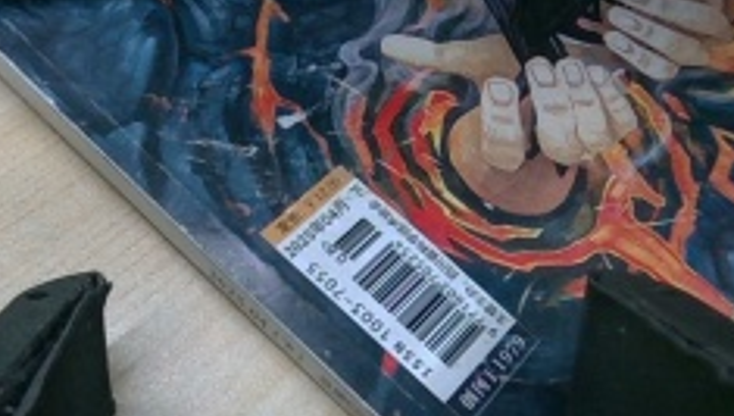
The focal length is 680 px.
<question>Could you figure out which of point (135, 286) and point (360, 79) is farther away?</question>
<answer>Point (360, 79).</answer>
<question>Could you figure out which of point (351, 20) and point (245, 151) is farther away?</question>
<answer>Point (351, 20).</answer>
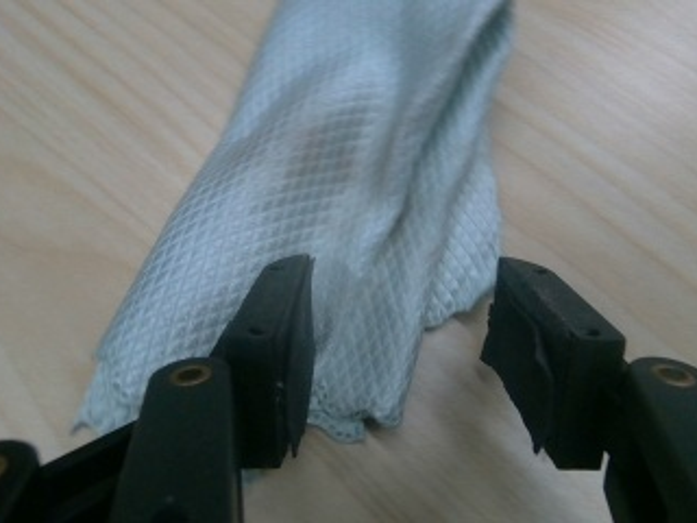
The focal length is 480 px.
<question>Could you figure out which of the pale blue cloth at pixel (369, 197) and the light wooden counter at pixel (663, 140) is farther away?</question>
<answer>The light wooden counter.</answer>
